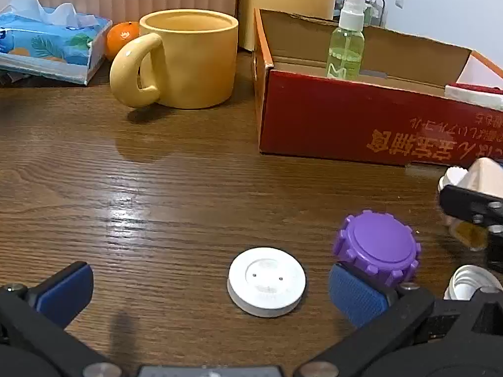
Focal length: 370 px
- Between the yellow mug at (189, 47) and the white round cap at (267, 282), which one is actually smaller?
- the white round cap
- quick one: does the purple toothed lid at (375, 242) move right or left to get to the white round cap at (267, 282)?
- left
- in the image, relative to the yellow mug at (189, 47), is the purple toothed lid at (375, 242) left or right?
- right
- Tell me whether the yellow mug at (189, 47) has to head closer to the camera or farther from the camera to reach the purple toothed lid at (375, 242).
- closer
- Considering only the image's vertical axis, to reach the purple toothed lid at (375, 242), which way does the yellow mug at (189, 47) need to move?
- down
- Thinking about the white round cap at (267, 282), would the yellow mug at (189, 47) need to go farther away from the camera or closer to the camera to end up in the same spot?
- closer
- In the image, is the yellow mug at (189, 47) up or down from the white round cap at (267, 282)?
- up
